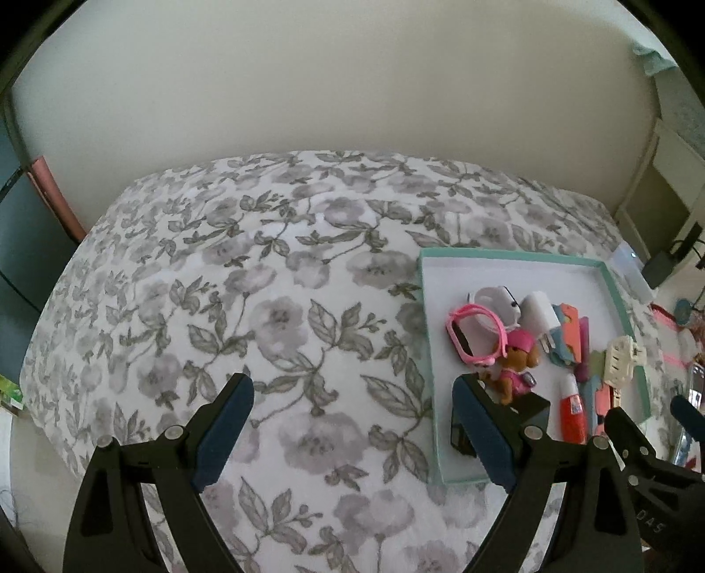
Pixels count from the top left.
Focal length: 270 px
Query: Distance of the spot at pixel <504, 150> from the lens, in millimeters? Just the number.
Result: 416
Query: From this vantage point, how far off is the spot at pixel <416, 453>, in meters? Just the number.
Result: 0.206
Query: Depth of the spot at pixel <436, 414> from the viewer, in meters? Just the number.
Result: 0.204
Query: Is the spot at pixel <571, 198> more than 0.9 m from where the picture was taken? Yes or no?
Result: no
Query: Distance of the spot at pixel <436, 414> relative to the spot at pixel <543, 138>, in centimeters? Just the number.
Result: 54.8
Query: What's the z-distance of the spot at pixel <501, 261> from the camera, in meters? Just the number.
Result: 0.289
